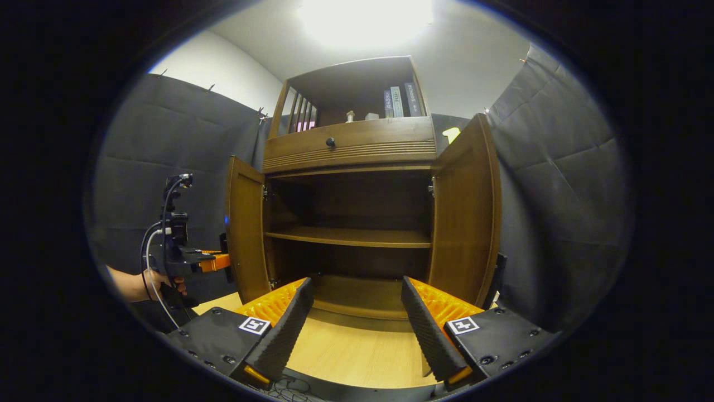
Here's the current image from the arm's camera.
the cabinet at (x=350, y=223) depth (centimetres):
92
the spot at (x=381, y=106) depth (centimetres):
85
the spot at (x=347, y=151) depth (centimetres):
48
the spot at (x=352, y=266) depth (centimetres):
92
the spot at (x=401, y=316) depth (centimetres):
49
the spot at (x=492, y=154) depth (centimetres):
14
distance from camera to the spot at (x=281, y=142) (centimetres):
54
